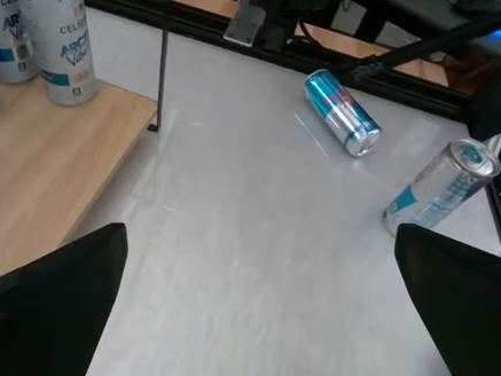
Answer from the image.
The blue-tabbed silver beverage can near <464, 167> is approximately 0.052 metres in width.
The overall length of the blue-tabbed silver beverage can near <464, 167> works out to 0.140 metres.
